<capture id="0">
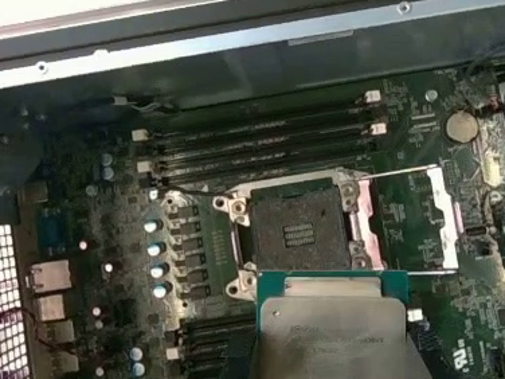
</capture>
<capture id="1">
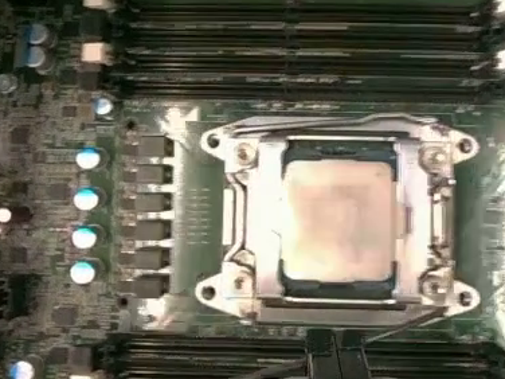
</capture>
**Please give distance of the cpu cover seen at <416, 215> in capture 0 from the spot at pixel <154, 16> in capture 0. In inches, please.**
about 8.3 inches

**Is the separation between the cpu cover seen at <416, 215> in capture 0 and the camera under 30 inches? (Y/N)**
Y

